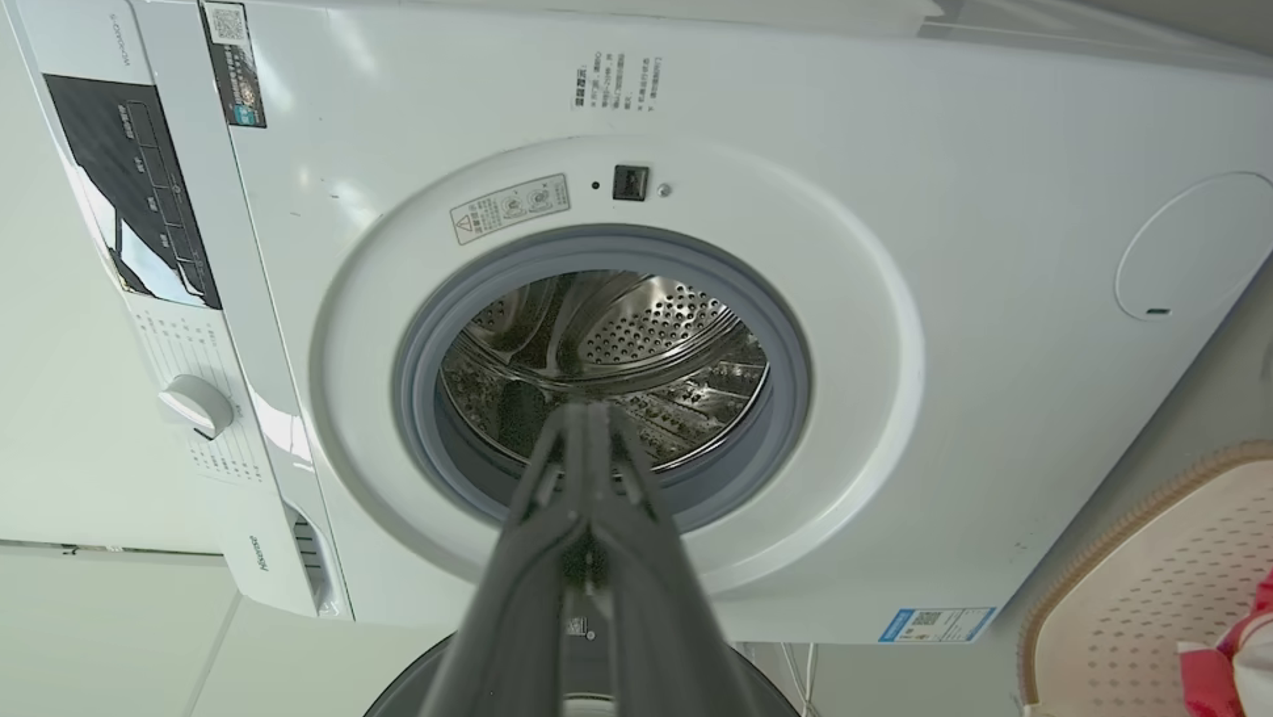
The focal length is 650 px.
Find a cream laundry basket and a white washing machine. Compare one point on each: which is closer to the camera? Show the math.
Cream laundry basket: pixel (1152, 594), depth ≈ 45.3 cm
White washing machine: pixel (855, 216), depth ≈ 41.0 cm
Compare the depths: 41.0 < 45.3
Closer: white washing machine
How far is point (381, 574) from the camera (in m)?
0.656
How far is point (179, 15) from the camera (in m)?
0.347
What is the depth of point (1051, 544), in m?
0.625
